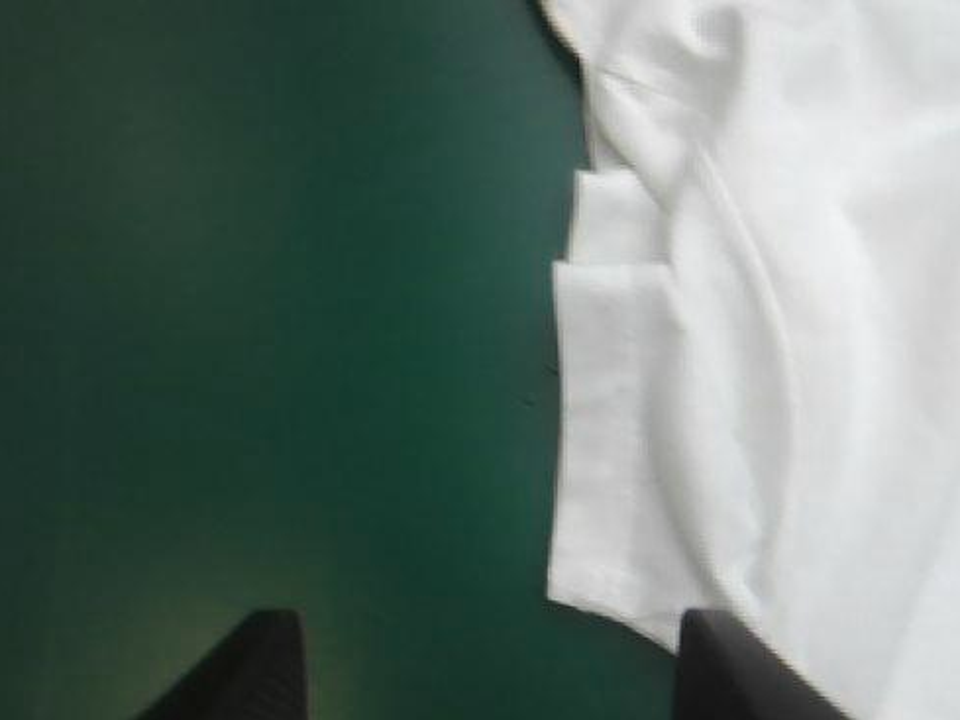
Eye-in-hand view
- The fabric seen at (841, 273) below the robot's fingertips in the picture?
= no
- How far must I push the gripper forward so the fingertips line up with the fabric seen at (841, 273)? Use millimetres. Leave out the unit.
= 181
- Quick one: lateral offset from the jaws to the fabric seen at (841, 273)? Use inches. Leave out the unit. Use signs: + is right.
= +4.1
